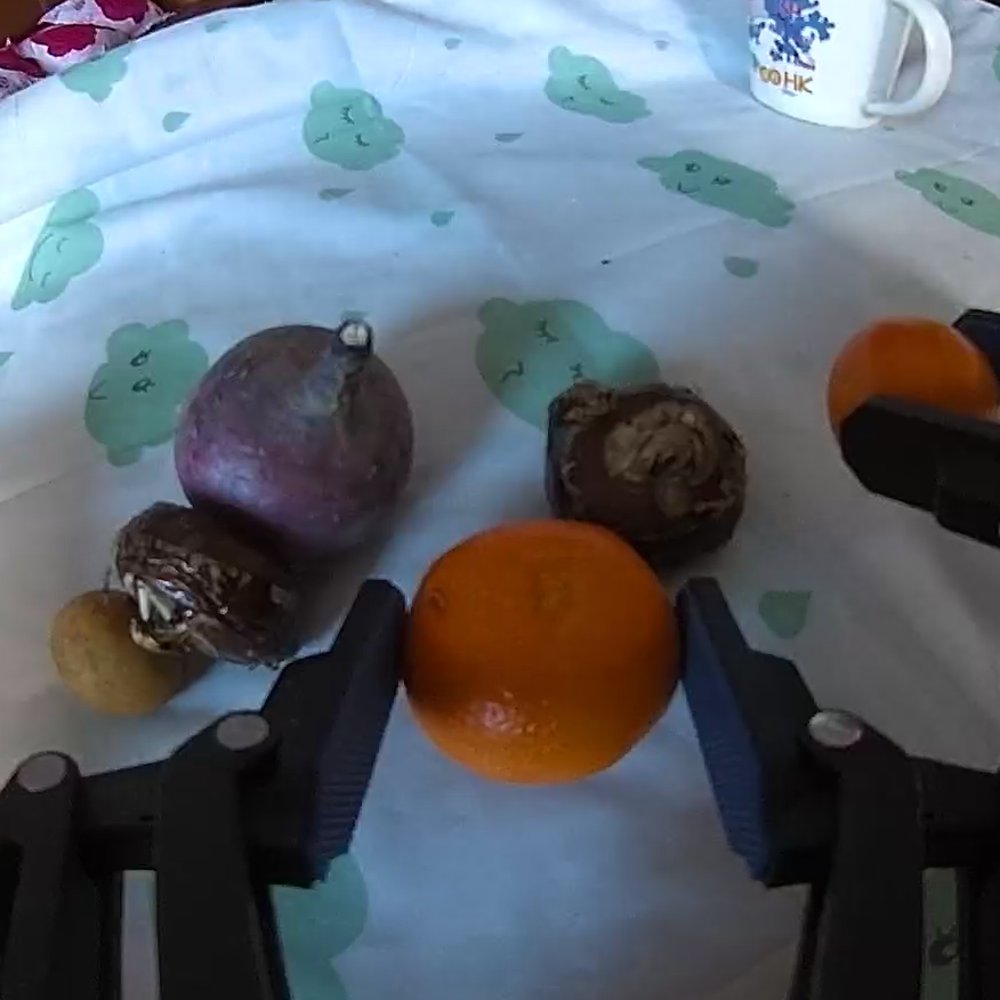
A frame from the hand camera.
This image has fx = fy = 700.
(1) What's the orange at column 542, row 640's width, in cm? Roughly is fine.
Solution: 4 centimeters.
